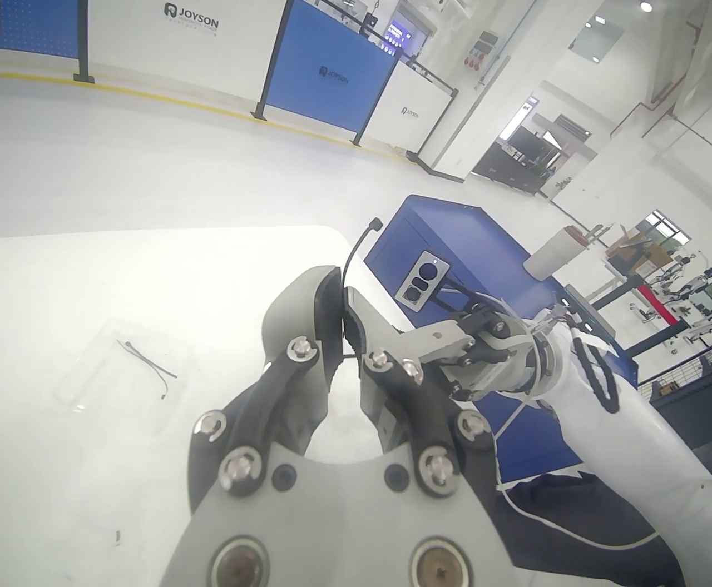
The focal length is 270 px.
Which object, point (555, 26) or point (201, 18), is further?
point (555, 26)

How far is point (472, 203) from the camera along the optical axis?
13.520ft

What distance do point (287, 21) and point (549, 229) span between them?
16.090 feet

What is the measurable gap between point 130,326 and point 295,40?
3162 mm

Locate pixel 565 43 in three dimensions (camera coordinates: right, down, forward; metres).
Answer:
(2.853, -3.241, 3.038)

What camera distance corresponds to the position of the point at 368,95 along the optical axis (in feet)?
10.309

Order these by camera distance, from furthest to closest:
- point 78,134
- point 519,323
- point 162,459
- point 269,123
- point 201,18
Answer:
point 269,123
point 201,18
point 78,134
point 162,459
point 519,323

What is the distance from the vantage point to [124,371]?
291mm

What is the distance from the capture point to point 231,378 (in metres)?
0.341

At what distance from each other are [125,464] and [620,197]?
23.592 feet

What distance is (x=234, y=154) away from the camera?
204.7 centimetres

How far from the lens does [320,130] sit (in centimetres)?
328.6

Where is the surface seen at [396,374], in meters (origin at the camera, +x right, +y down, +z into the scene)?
(0.016, 0.025, 0.084)

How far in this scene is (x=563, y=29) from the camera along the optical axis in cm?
289.2

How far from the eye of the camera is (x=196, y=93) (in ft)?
7.819

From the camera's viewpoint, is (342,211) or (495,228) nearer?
(495,228)

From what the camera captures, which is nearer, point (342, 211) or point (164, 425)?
point (164, 425)

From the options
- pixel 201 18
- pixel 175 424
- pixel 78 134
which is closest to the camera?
pixel 175 424

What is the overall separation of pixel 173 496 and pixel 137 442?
2.56 inches

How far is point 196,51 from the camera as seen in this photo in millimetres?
2094

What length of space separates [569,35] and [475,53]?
3.850 ft

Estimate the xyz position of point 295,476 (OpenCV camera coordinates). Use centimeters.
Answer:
(-1.1, 4.2, 6.0)

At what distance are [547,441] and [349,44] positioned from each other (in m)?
3.544
